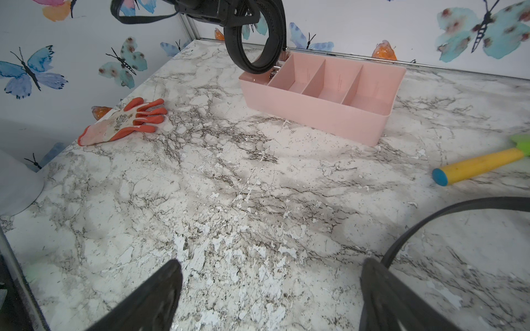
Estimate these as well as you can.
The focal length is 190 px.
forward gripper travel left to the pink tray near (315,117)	11.1 in
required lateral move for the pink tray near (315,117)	right
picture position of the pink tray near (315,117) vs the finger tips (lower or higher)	higher
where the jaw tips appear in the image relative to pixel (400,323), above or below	above
